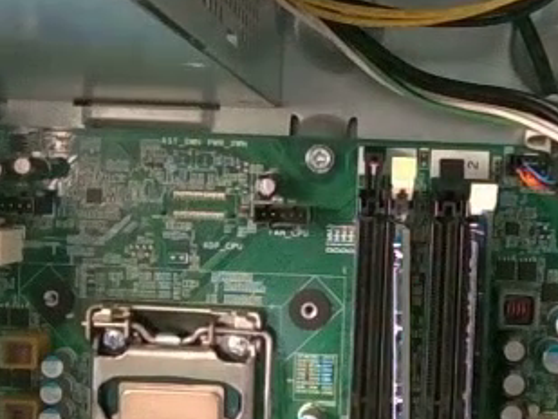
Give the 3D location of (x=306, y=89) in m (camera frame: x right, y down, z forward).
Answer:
(0.008, -0.036, 0.213)

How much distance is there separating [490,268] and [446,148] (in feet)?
0.116

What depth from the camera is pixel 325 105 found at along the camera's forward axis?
0.212 m

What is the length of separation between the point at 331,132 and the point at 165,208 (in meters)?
0.053

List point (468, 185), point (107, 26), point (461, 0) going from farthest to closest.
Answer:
point (461, 0) > point (468, 185) > point (107, 26)

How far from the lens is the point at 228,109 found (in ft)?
0.701

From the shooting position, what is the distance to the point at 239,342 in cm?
20.6

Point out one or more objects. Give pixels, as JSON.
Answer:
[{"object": "ram", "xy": [407, 349]}]

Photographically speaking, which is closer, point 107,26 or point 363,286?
point 107,26

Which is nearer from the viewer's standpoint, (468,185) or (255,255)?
(468,185)

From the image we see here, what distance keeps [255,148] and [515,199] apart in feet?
0.247

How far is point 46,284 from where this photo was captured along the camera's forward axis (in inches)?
8.50

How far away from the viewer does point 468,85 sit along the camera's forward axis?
197 mm

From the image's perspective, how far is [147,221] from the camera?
0.694 ft

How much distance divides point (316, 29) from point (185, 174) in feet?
0.183

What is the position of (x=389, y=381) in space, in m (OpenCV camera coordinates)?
(0.031, 0.048, 0.198)

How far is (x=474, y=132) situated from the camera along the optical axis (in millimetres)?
204

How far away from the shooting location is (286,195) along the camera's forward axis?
206 millimetres
